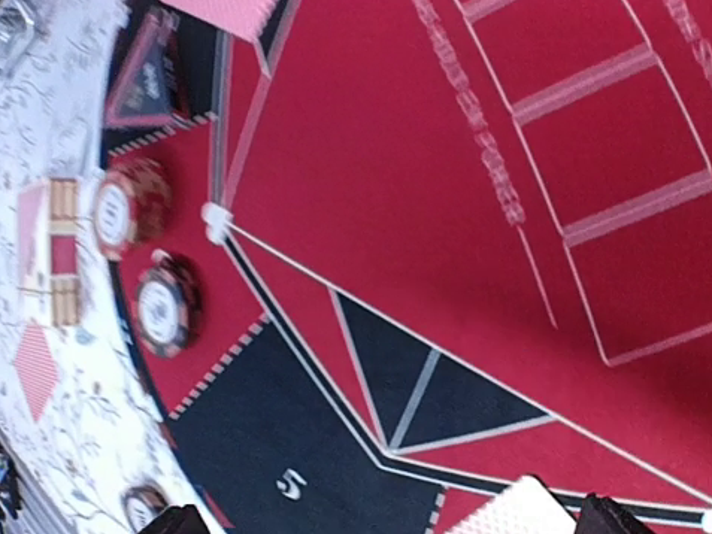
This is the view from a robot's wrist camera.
(1) Roughly how much farther back than point (612, 48) is point (479, 103)? No need to be exact.
Solution: Approximately 2 cm.
(2) What's the depth of point (121, 52) in this frame? No need to be exact.
Solution: I'd say 25 cm.
(3) What distance separates point (681, 449) from the camera? No need to be exact.
Solution: 11 cm or so.
(4) Between point (38, 506) and point (573, 88), which is nearer the lens?
Solution: Point (573, 88).
(5) Give me the range from the camera to point (412, 63). No need to be exact.
Solution: Close to 15 cm.
(6) Please estimate how far point (681, 449) lies from point (573, 88). No need to be exact.
Solution: Approximately 10 cm.
